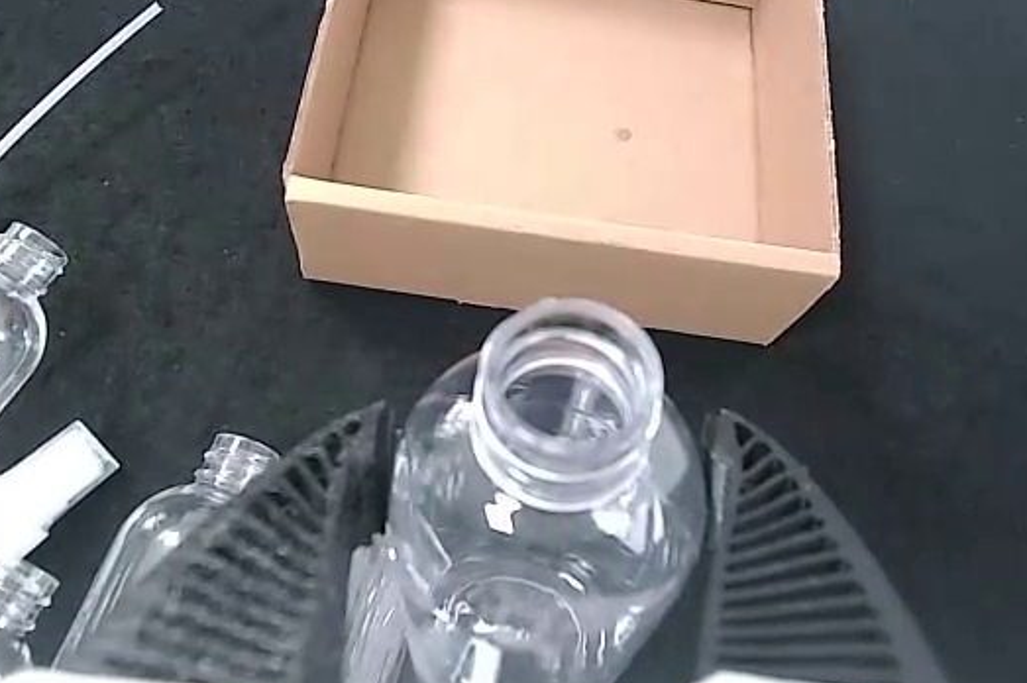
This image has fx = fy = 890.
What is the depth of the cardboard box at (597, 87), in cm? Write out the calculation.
Physical size ≈ 14.9 cm
Endpoints: (315, 45), (831, 123)
Size in pixels = sqrt((831 - 315)^2 + (123 - 45)^2) = 522 px
Depth = focal length * physical size / size in pixels = 890 * 14.9 / 522 = 25.4 cm
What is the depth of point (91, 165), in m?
0.29
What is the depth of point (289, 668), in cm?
8.5
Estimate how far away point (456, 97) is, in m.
0.31
